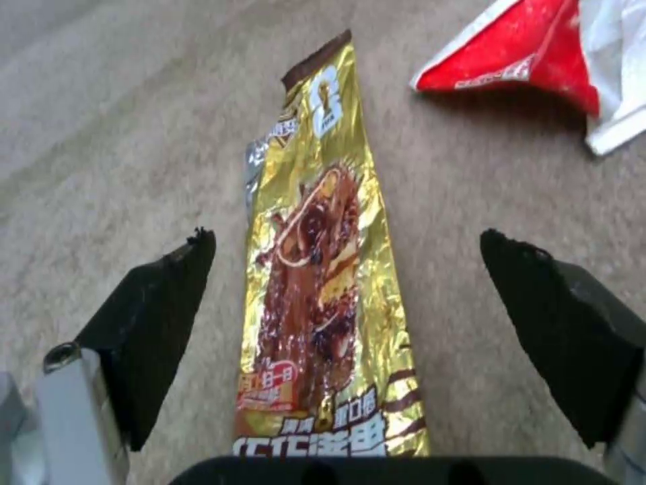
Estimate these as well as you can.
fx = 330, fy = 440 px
Comparing the shiny gold wrapper at (324, 271) with the spot at (149, 359), the nearer to the camera is the spot at (149, 359).
From the viewpoint of this photo, the spot at (187, 142) is 22.4 cm away.
The distance between the lens and the red packet at (531, 60) is 15.5 cm.
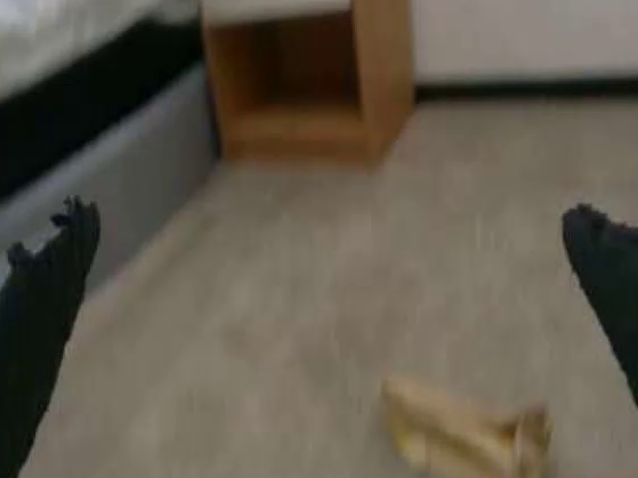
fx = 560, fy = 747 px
Comparing the spot at (102, 99) with the paper bag at (470, 439), the nearer to the camera is the paper bag at (470, 439).
From the viewpoint of this photo, the spot at (369, 204) is 111.5 cm away.
The distance between the lens and the spot at (483, 477) is 59.6 cm.
